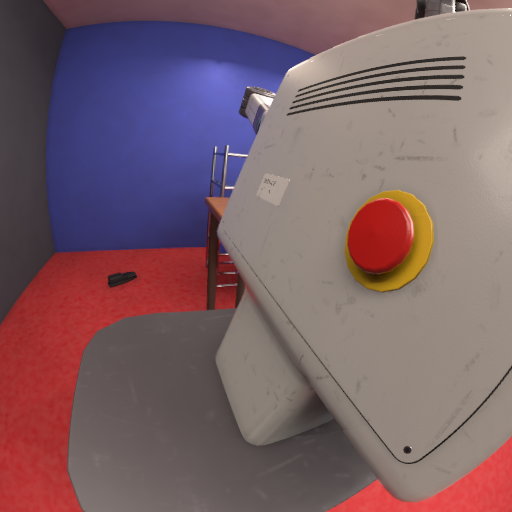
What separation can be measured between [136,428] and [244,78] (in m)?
2.744

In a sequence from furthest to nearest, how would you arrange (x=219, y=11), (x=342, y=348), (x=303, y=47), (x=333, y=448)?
(x=303, y=47)
(x=219, y=11)
(x=333, y=448)
(x=342, y=348)

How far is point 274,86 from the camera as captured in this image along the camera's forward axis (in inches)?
82.99

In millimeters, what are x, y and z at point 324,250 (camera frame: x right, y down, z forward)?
(39, -3, 127)

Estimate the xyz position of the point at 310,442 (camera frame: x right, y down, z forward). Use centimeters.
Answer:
(5.5, 18.7, 17.5)

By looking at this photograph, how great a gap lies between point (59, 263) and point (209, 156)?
6.432 ft

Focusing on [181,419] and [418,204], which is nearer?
[418,204]

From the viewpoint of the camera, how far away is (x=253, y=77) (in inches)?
78.44

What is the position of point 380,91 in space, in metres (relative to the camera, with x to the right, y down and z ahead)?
(0.078, -0.103, 0.104)

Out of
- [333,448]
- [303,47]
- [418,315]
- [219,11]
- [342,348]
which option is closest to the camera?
[418,315]

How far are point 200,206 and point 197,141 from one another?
70.6cm

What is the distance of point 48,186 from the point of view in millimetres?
1677

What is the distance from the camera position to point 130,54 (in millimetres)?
1441

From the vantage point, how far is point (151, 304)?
1559mm

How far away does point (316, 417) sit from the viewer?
17.6 cm

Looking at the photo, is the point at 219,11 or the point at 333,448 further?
the point at 219,11

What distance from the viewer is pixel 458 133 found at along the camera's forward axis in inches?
2.46

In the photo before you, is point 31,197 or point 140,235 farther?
point 140,235

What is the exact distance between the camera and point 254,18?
1.408 metres

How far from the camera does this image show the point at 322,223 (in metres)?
0.133

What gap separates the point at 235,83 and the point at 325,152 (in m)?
2.541

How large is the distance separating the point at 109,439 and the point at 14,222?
2162 mm

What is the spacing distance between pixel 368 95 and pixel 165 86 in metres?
2.472
